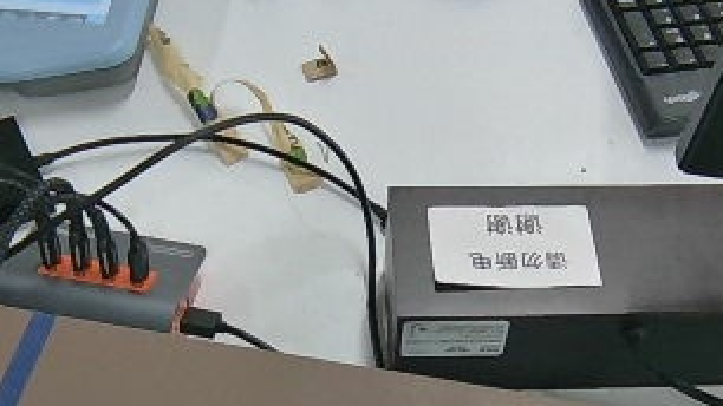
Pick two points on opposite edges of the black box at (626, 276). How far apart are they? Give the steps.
Physical size ≈ 10.0 cm
Opposite edges: (626, 188), (627, 386)
Size in pixels = √((627 - 626)² + (386 - 188)²) = 198 px
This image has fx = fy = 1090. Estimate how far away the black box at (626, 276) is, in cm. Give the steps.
Distance from the camera = focal length · physical size / size in pixels = 1090 · 10.0 / 198 = 55.1 cm
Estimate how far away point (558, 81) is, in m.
0.683
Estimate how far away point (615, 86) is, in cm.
68.4
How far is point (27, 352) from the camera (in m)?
0.435
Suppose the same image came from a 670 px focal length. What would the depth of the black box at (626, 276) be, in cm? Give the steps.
Distance from the camera = focal length · physical size / size in pixels = 670 · 10.0 / 198 = 33.8 cm
